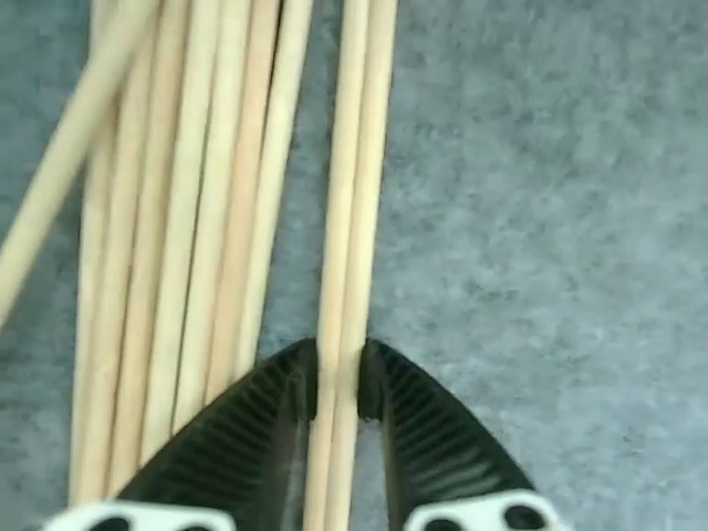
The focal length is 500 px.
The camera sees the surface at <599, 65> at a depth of 12.3 cm.
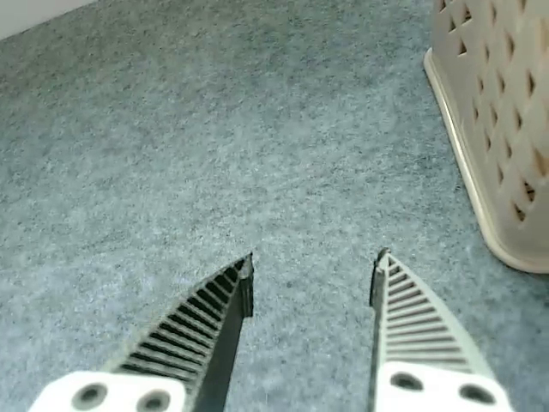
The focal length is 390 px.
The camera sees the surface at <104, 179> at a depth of 25.9 cm.
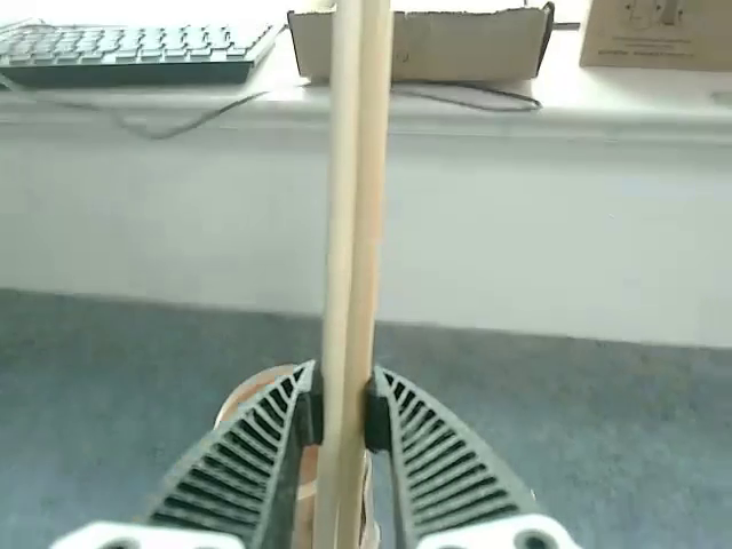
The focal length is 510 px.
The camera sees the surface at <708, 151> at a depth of 39.3 cm.
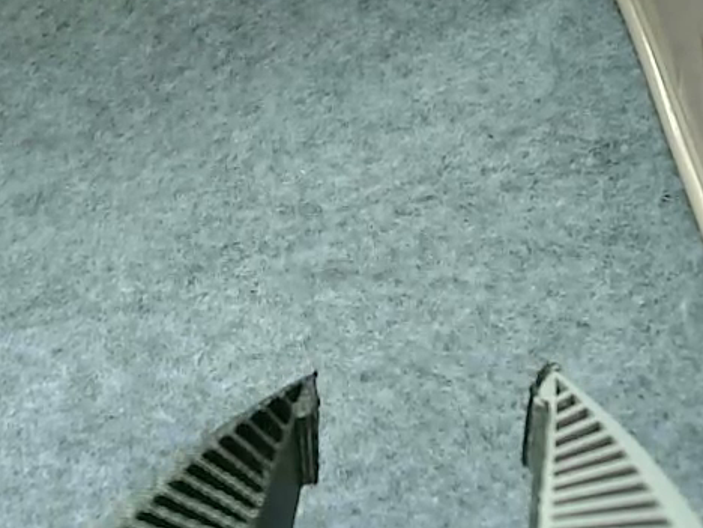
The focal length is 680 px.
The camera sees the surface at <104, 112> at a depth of 26.0 cm.
